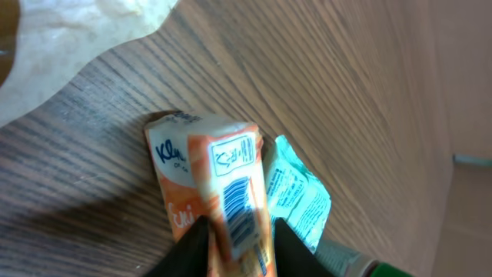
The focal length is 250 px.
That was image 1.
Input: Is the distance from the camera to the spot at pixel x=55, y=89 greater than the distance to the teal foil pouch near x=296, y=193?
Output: no
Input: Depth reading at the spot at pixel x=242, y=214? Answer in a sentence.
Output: The camera sees the spot at pixel x=242, y=214 at a depth of 88 mm.
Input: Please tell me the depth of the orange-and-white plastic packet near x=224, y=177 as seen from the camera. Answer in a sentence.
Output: The z-distance from the camera to the orange-and-white plastic packet near x=224, y=177 is 83 mm.
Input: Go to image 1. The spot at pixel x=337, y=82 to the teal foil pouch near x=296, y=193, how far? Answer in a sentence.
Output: The distance from the spot at pixel x=337, y=82 to the teal foil pouch near x=296, y=193 is 125 mm.
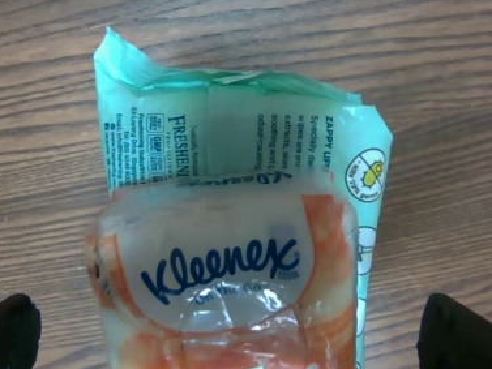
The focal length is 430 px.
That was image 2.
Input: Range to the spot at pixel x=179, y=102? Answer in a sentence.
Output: Measured from the camera, the spot at pixel x=179, y=102 is 95 mm away.
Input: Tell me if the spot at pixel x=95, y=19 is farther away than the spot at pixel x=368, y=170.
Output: yes
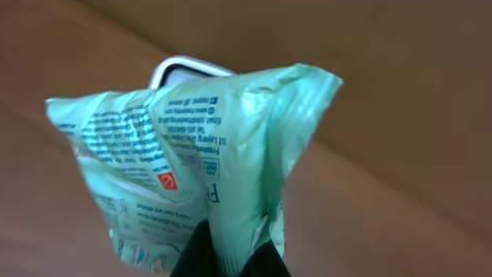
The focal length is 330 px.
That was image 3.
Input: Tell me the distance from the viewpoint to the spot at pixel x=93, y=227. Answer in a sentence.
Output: The distance between the lens and the spot at pixel x=93, y=227 is 314 mm.
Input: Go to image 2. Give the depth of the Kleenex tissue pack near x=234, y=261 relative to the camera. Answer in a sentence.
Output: Along the camera's viewing axis, the Kleenex tissue pack near x=234, y=261 is 81 mm out.
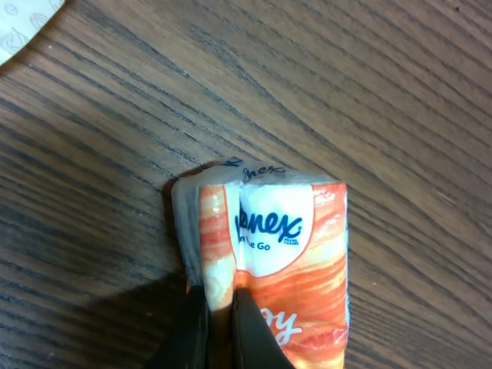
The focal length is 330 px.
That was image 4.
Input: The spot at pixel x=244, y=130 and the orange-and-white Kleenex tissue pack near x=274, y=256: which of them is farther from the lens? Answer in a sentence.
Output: Measured from the camera, the farther of the spot at pixel x=244, y=130 and the orange-and-white Kleenex tissue pack near x=274, y=256 is the spot at pixel x=244, y=130.
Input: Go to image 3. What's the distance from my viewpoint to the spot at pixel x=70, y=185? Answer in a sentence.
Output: The spot at pixel x=70, y=185 sits 324 mm from the camera.
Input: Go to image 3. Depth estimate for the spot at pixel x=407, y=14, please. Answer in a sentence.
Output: The distance from the camera to the spot at pixel x=407, y=14 comes out to 248 mm.
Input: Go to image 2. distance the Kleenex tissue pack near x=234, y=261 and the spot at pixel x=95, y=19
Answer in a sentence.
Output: Taking depth into account, the Kleenex tissue pack near x=234, y=261 and the spot at pixel x=95, y=19 are 159 mm apart.
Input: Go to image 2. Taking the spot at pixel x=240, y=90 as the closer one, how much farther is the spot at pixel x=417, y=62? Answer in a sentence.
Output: The extra depth of the spot at pixel x=417, y=62 over the spot at pixel x=240, y=90 is 111 mm.
